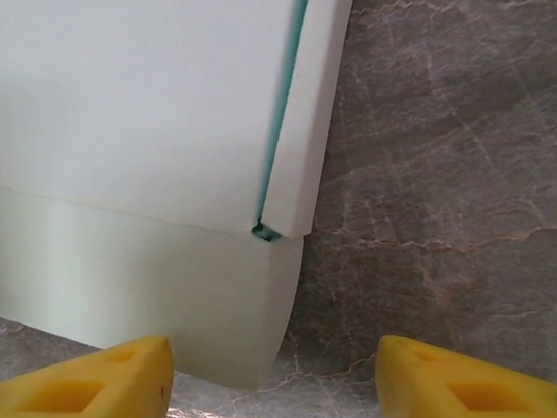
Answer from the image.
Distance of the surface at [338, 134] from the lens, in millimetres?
119 millimetres.
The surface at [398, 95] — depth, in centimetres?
11.5 centimetres.
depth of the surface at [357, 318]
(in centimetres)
11.5 centimetres.
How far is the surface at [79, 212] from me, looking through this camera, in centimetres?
10.3 centimetres.
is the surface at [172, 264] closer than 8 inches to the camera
Yes.
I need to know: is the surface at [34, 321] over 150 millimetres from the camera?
No.
